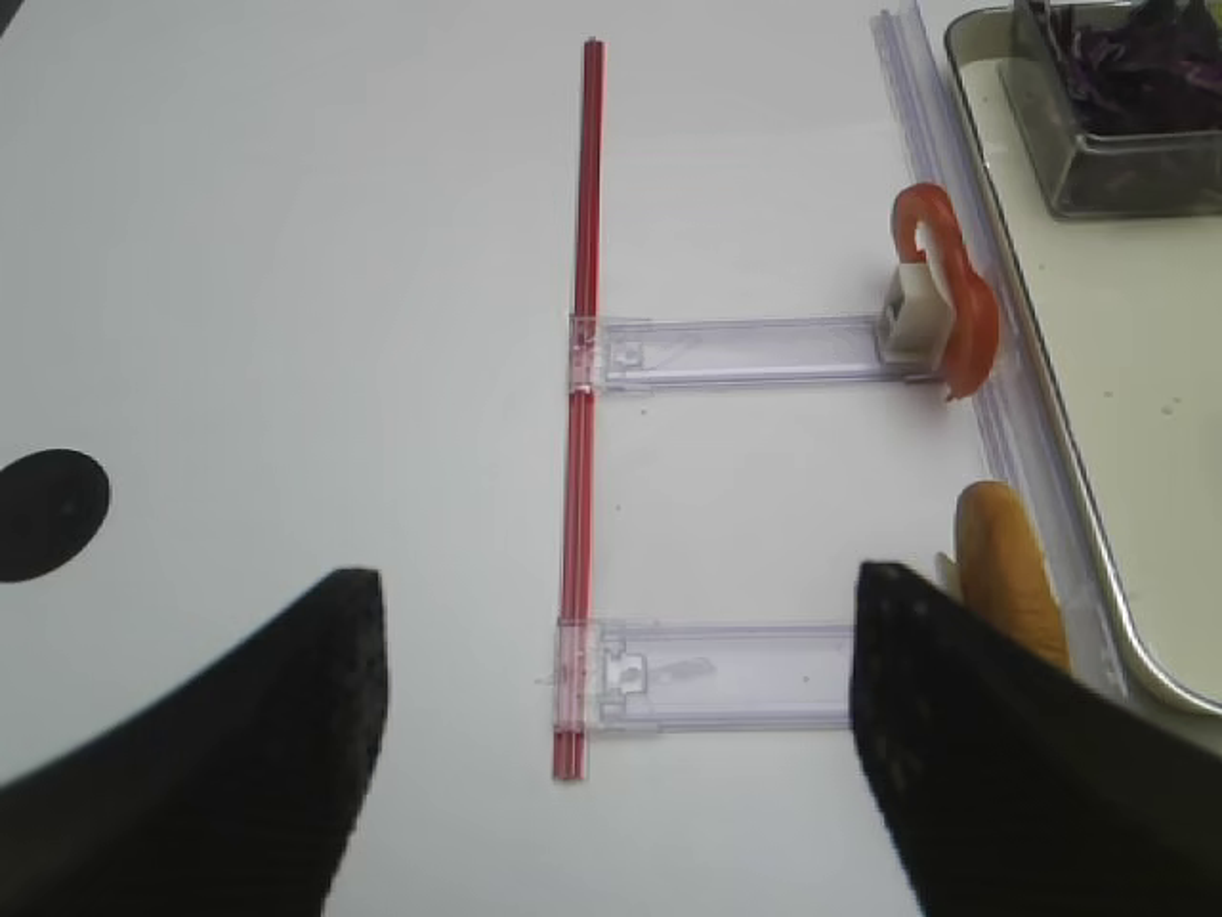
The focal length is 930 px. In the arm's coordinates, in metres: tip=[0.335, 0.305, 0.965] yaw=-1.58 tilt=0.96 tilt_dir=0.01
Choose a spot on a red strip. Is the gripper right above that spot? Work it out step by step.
Red strip: at (583, 384)
Going straight down, the gripper lands at: (630, 867)
Gap right in the image ≈ -0.016 m
Gap up in the image ≈ 0.181 m
Image right, in the arm's axes = (cos(yaw), sin(yaw)) = (cos(-1.58), sin(-1.58)) = (-0.009, -1.000)
Image up, in the arm's axes = (-sin(yaw), cos(yaw)) = (1.000, -0.009)
Move = gap right * image right + gap up * image up = -0.016 * (-0.009, -1.000) + 0.181 * (1.000, -0.009) = (0.181, 0.014) m
Target = tip + move = (0.335, 0.305) + (0.181, 0.014) = (0.516, 0.319) m
Length of the move = sqrt(0.181^2 + 0.014^2) = 0.182 m
Lined up (within 0.02 m)? 0.182 >= 0.02, so no
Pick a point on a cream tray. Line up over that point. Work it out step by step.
Cream tray: at (1072, 384)
Going straight down, the gripper lands at: (630, 867)
Gap right in the image ≈ 0.180 m
Gap up in the image ≈ 0.173 m
Image right, in the arm's axes = (cos(yaw), sin(yaw)) = (cos(-1.58), sin(-1.58)) = (-0.009, -1.000)
Image up, in the arm's axes = (-sin(yaw), cos(yaw)) = (1.000, -0.009)
Move = gap right * image right + gap up * image up = 0.180 * (-0.009, -1.000) + 0.173 * (1.000, -0.009) = (0.171, -0.182) m
Target = tip + move = (0.335, 0.305) + (0.171, -0.182) = (0.506, 0.123) m
Length of the move = sqrt(0.171^2 + (-0.182)^2) = 0.250 m
Lined up already (within 0.02 m)? 0.250 >= 0.02, so no
